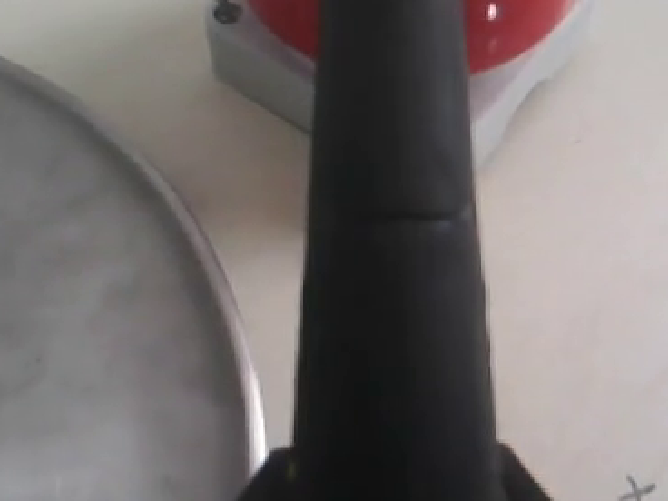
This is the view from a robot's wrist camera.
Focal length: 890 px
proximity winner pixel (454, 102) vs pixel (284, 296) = pixel (454, 102)
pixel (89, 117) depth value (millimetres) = 244
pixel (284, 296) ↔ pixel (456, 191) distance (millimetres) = 132
